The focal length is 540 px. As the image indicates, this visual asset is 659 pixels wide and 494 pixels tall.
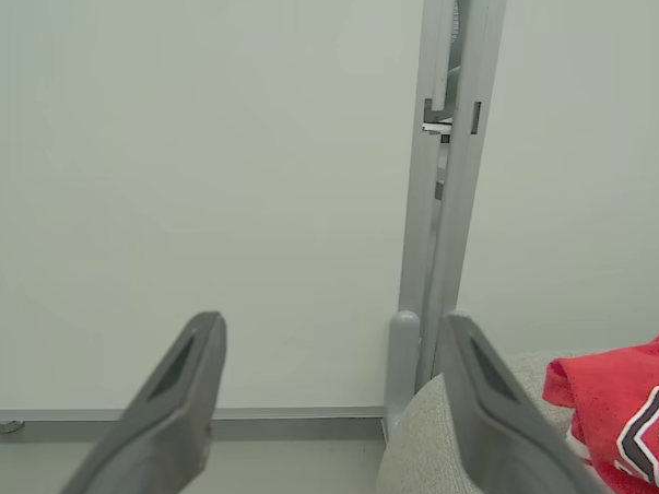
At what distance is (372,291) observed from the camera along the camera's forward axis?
668 millimetres

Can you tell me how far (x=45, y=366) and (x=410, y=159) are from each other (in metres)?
0.537

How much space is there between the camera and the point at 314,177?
0.609m

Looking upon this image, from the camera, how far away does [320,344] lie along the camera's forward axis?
2.282ft

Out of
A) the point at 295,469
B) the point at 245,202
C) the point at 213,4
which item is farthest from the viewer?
the point at 295,469

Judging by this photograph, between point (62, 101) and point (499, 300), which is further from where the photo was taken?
point (499, 300)

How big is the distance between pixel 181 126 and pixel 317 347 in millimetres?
320

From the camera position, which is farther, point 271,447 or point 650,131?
point 271,447

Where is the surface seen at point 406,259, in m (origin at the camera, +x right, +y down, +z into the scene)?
(0.094, 0.017, 0.655)

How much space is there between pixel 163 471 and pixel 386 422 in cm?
66.6

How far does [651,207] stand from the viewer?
63.6 centimetres

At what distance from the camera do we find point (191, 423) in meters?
0.088

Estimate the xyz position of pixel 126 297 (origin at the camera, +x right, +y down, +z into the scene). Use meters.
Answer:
(-0.251, 0.064, 0.654)

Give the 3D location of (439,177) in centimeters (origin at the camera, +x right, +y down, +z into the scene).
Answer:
(12.8, -7.8, 62.6)

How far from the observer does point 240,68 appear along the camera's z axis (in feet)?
1.843

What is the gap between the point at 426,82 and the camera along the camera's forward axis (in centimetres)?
57.9

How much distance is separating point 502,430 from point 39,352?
28.70 inches

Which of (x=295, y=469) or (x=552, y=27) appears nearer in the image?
(x=552, y=27)

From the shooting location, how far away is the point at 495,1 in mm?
550

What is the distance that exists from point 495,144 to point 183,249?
0.376m

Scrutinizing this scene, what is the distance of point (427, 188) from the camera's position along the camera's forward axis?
0.623m

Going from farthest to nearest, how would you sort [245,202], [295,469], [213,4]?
[295,469] > [245,202] > [213,4]

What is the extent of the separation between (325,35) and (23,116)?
329 millimetres
